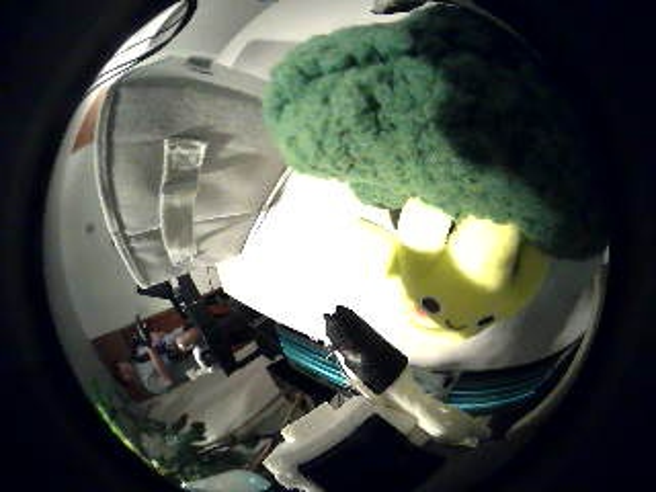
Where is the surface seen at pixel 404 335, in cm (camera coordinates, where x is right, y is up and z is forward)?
(7.0, -8.2, 11.4)

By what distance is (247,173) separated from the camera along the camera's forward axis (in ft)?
0.36

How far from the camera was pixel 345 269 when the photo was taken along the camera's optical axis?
5.26 inches

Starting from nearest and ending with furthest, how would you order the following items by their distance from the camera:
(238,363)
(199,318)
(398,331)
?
(398,331) → (199,318) → (238,363)

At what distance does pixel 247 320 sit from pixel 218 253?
2.298ft

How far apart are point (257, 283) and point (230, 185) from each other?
0.17 m

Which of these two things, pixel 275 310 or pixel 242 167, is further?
pixel 275 310

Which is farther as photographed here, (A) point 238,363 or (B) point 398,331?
(A) point 238,363

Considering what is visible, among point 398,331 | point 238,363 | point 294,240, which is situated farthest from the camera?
point 238,363

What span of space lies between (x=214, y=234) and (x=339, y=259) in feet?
0.45

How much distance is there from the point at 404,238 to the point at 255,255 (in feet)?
0.68

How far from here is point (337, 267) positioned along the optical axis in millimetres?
138

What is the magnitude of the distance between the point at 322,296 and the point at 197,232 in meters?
0.14

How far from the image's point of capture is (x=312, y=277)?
15.8 cm

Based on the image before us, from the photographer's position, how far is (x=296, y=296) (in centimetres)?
18.1

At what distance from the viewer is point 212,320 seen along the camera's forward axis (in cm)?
59.9

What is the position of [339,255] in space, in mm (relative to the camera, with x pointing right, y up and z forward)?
(12, -11, 134)

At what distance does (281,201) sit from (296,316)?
0.15 m

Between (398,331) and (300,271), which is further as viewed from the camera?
(300,271)

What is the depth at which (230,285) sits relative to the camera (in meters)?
0.31

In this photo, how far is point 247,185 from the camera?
0.12 metres

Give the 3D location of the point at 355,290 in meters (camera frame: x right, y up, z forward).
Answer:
(0.027, -0.043, 0.132)

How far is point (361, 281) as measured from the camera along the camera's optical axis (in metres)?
0.13
